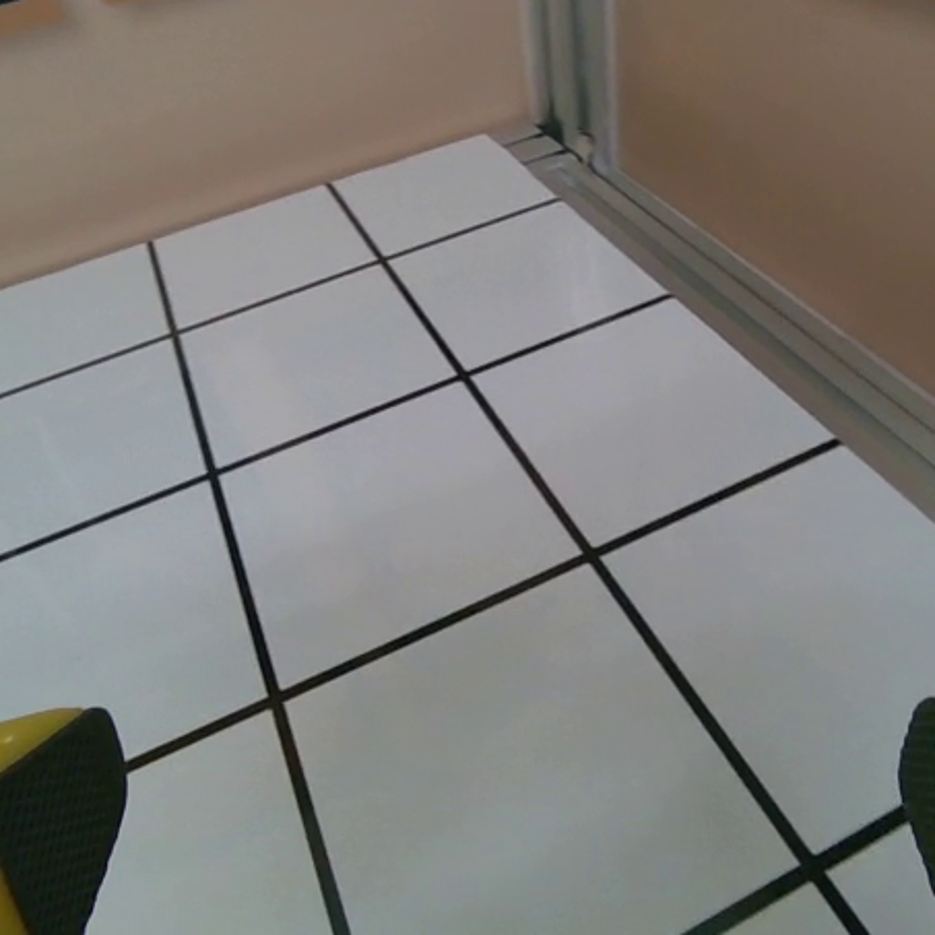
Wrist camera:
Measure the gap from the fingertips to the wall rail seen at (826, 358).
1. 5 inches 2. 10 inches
2
